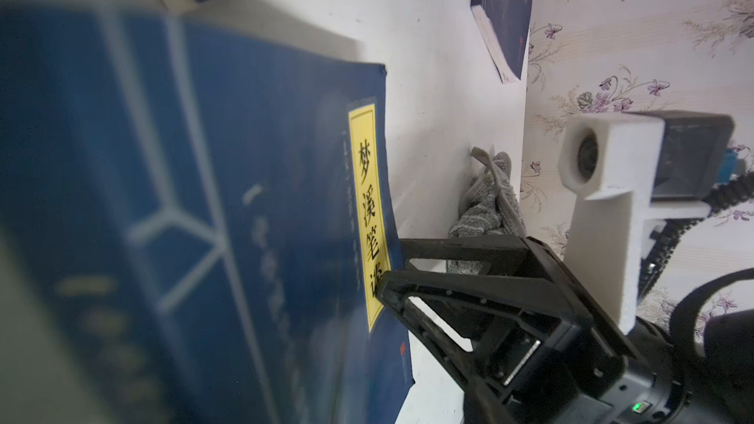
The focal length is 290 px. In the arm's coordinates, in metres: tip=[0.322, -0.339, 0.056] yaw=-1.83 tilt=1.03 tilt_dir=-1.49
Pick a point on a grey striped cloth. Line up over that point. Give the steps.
Grey striped cloth: at (490, 207)
Where the gripper would land: (298, 347)
Offset right in the image ≈ 0.195 m
Offset up in the image ≈ 0.034 m
Image right, in the arm's axes = (cos(yaw), sin(yaw)) = (cos(-1.83), sin(-1.83)) = (-0.256, -0.967)
Image up, in the arm's axes = (-sin(yaw), cos(yaw)) = (0.967, -0.256)
Move = offset right × image right + offset up × image up = 0.195 × (-0.256, -0.967) + 0.034 × (0.967, -0.256) = (-0.017, -0.197) m
New position = tip + move = (0.322, -0.339) + (-0.017, -0.197) = (0.305, -0.536) m
Distance to move = √((-0.017)² + (-0.197)²) = 0.198 m
Lined up before the move (within 0.02 m)? 0.198 ≥ 0.02, so no
